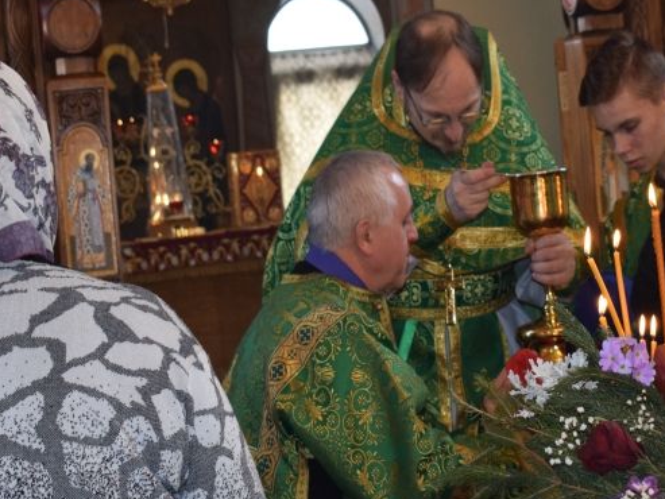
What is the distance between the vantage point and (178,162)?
1212 cm

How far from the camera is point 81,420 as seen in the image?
6.50ft

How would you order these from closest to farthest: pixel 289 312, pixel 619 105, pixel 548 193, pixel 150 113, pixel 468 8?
pixel 548 193 < pixel 289 312 < pixel 619 105 < pixel 468 8 < pixel 150 113

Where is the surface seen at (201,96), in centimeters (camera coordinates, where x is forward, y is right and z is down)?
(1792, -134, -157)

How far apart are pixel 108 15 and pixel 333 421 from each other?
15.3 metres

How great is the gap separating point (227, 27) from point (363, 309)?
51.8 ft

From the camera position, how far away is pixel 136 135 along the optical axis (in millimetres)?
14193

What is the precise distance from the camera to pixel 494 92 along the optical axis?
4343 millimetres

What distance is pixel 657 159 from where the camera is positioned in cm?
382

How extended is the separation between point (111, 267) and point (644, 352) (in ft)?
13.6

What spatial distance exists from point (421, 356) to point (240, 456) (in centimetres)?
208

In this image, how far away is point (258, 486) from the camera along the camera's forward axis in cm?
215

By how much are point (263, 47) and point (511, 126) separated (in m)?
14.6

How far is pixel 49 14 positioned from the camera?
6.06m

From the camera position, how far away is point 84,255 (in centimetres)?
614

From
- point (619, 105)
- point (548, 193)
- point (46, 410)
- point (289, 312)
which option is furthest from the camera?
point (619, 105)

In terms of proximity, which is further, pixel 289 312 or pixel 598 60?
pixel 598 60

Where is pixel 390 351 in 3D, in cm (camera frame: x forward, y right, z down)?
(308, 10, 18)

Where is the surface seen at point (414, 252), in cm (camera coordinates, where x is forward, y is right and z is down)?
(404, 19, 1)

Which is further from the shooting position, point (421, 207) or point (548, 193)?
point (421, 207)

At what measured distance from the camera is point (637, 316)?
297 centimetres

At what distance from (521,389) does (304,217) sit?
5.72ft
